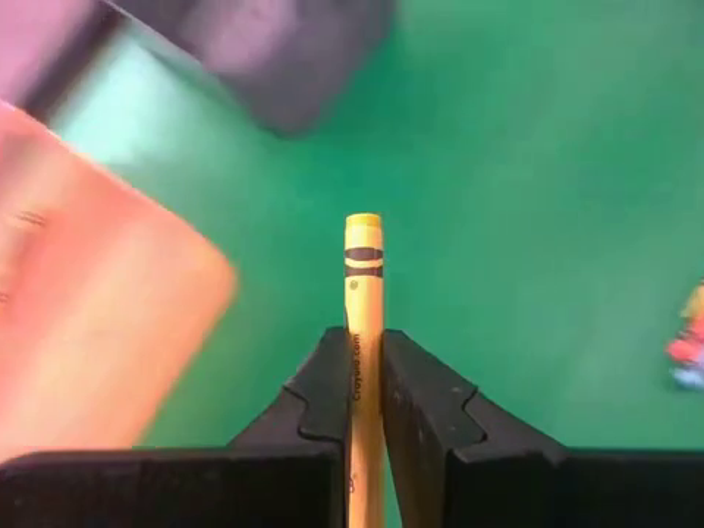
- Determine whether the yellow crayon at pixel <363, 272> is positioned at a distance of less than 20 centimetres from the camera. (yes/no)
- yes
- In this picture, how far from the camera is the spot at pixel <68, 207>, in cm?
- 32.5 centimetres
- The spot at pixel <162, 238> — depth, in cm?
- 30.5 centimetres
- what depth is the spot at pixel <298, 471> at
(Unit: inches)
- 1.4 inches
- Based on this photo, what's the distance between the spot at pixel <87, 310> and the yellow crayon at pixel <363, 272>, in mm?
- 272 millimetres
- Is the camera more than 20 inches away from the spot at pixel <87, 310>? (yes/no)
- no
